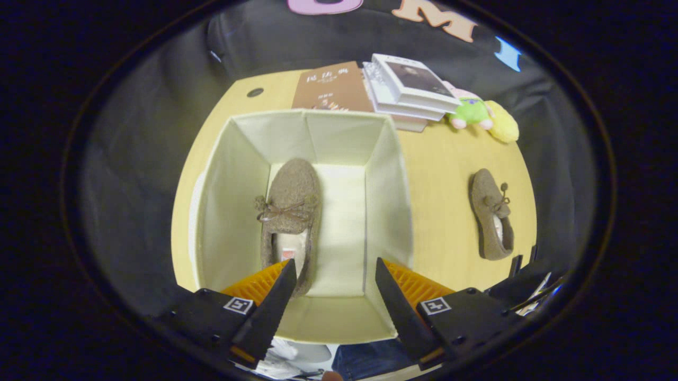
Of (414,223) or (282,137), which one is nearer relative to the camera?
(282,137)

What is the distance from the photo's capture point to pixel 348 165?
32.0 centimetres

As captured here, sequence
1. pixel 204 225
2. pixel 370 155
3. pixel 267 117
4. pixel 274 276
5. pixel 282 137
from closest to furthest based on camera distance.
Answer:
pixel 274 276
pixel 204 225
pixel 267 117
pixel 282 137
pixel 370 155

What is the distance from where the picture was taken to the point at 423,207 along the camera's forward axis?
323 mm

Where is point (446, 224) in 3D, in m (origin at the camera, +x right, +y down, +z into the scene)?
(0.213, 0.064, 0.312)

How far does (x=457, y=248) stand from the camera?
0.965 feet

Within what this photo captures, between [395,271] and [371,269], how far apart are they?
0.469ft

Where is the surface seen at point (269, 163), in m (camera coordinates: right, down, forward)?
(-0.145, -0.076, 0.314)

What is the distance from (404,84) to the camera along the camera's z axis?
278 mm

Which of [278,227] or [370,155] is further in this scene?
[370,155]

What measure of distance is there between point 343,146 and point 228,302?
0.253 m

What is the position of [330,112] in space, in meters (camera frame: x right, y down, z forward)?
(-0.015, -0.111, 0.177)

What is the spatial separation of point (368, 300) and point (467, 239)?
0.256m

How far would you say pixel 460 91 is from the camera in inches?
12.80

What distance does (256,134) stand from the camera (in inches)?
8.51

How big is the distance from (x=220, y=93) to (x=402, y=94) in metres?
0.956

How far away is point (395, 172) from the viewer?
175mm

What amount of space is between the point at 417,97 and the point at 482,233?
37.3 centimetres

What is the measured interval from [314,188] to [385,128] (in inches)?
5.17

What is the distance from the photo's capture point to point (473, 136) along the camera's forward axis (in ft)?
1.307

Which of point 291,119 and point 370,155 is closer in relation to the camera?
point 291,119

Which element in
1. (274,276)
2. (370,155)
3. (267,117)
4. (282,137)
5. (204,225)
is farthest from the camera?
(370,155)

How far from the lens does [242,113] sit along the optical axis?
39.0cm
